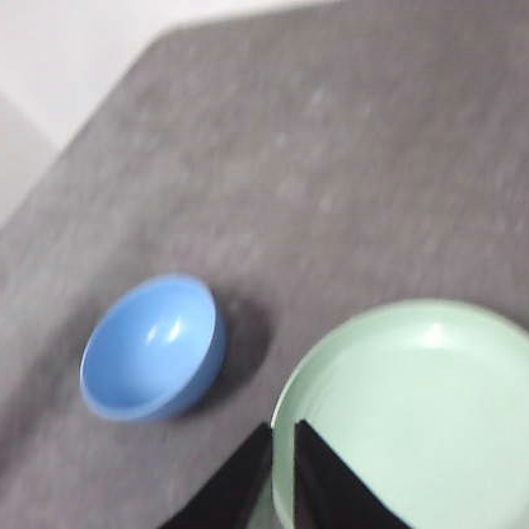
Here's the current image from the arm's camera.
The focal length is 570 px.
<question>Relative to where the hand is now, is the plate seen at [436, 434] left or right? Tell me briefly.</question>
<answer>Right, judging by the image.</answer>
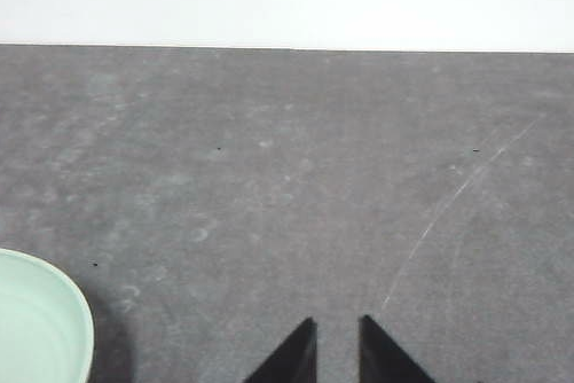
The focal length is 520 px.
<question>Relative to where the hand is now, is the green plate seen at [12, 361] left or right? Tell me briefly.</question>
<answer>Left, judging by the image.</answer>
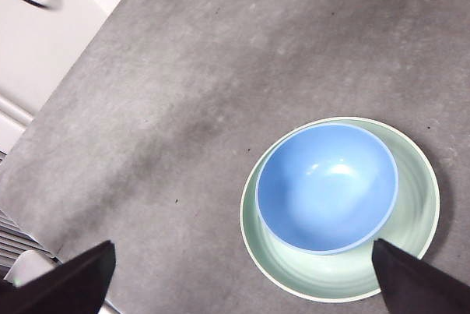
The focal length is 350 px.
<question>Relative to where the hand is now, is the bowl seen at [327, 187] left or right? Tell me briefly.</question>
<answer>Right, judging by the image.</answer>
